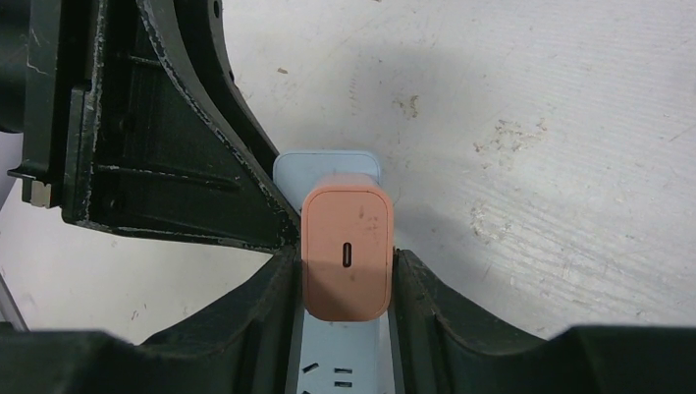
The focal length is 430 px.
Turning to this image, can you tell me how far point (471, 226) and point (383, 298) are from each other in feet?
0.374

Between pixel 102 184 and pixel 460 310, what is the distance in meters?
0.133

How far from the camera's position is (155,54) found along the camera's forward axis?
5.97 inches

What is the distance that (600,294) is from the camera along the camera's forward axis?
18.6 cm

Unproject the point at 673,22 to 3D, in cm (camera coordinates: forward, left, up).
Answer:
(20.1, -15.7, 8.4)

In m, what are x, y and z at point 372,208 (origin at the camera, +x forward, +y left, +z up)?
(0.126, -0.007, -0.004)

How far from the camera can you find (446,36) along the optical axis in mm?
269

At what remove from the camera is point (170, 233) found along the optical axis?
16.1 cm

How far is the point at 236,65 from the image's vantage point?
1.248 feet

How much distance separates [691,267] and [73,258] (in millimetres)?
508

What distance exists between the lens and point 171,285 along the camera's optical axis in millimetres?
346

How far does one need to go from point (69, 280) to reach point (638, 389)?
1.683 ft

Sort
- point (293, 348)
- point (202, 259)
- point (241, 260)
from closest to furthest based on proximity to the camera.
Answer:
point (293, 348)
point (241, 260)
point (202, 259)

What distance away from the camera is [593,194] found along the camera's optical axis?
199mm

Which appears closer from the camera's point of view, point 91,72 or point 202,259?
point 91,72

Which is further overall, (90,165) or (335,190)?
(90,165)

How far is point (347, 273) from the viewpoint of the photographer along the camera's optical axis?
0.417ft

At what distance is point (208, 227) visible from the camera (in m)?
0.168

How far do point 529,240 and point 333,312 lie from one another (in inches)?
4.92

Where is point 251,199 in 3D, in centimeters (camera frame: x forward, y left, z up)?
(16.6, 3.7, -0.1)

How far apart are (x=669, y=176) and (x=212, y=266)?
0.291 m

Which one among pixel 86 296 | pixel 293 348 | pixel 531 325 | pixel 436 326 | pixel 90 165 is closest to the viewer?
pixel 436 326

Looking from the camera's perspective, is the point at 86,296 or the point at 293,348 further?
the point at 86,296
